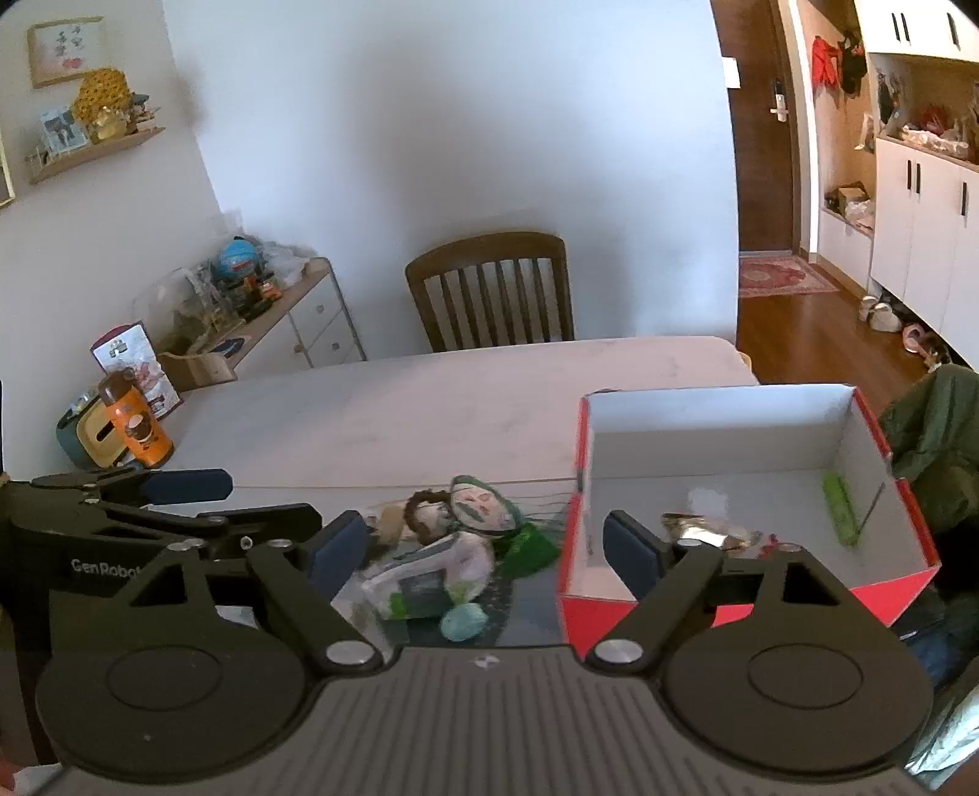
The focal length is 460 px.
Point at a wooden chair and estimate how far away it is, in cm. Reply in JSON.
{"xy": [489, 287], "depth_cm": 119.5}
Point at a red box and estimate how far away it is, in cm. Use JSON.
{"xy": [722, 490], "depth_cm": 40.9}
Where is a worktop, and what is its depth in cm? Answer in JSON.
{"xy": [428, 398], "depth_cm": 64.3}
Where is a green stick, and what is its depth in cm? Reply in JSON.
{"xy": [839, 508], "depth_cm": 34.2}
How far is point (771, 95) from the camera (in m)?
1.710
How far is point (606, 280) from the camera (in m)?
1.192
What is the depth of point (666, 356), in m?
0.615
